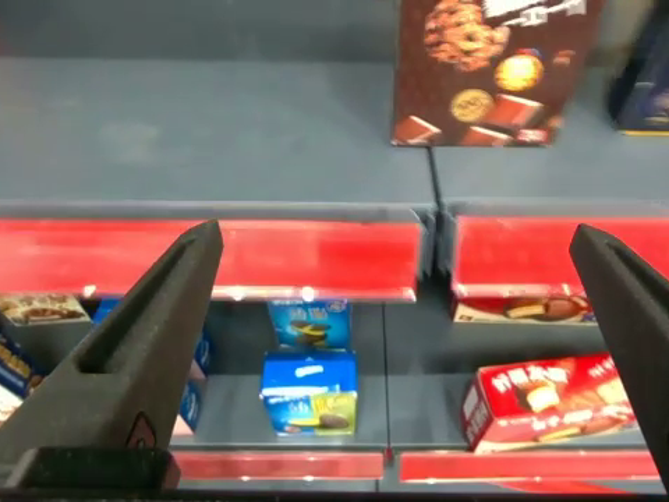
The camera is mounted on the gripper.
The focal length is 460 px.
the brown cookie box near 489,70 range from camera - 22 cm
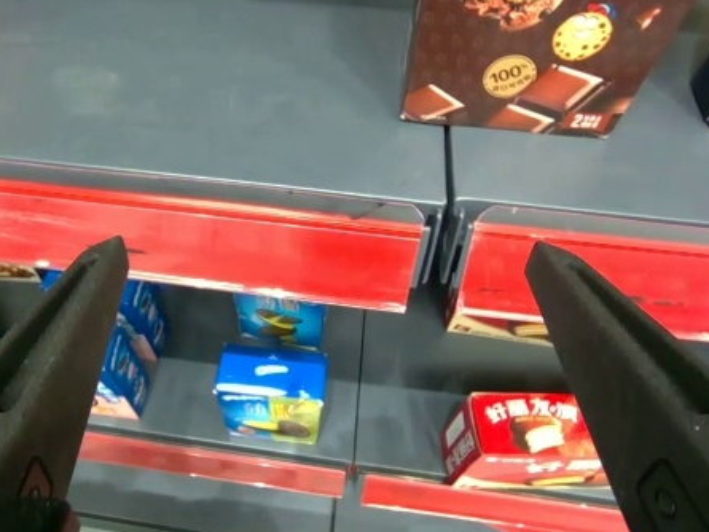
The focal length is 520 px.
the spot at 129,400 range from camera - 51 cm
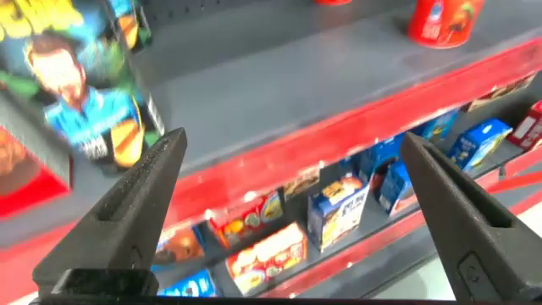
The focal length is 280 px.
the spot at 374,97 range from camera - 26 cm
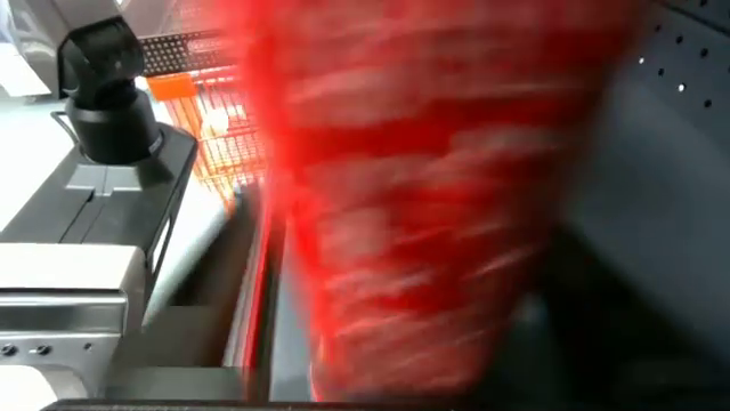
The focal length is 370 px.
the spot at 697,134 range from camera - 27 cm
